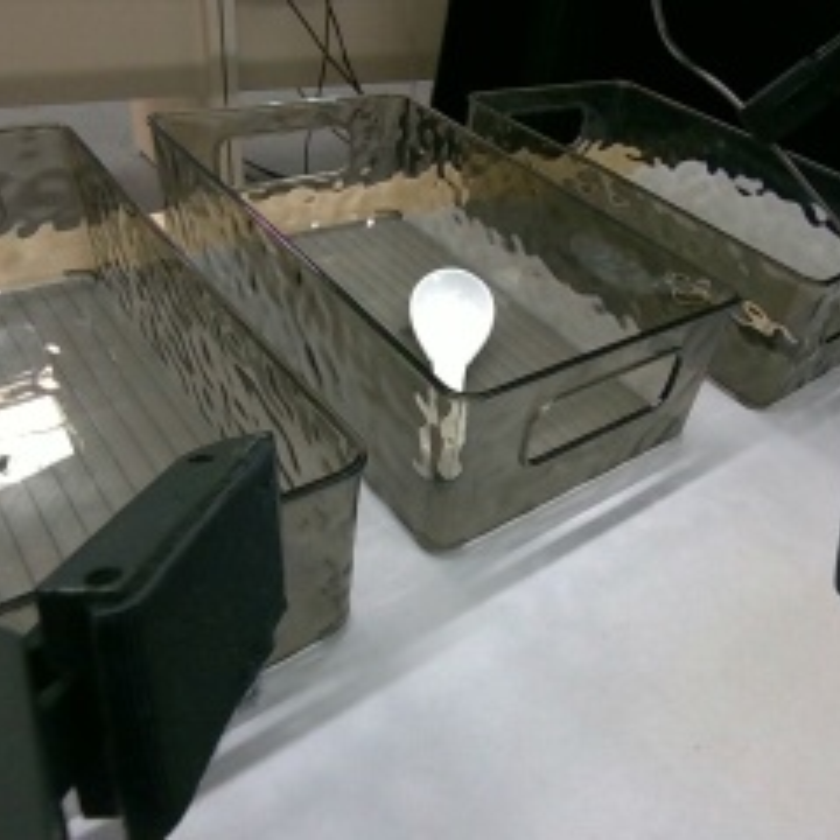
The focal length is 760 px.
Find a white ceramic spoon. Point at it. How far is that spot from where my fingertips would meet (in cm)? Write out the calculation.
Where the fingertips would meet: at (568, 470), depth ≈ 11.4 cm
White ceramic spoon: at (449, 320), depth ≈ 37.7 cm
Forward = object depth - fingertip depth = 37.7 - 11.4 = 26.3 cm
Right of the fingertips ≈ -3.6 cm
Down from the fingertips ≈ -5.7 cm
Distance = sqrt(forward^2 + right^2 + down^2) = sqrt(26.3^2 + (-3.6)^2 + (-5.7)^2) = 27.2 cm
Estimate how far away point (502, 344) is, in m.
0.397
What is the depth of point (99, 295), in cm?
37.3
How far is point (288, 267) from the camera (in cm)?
29.6
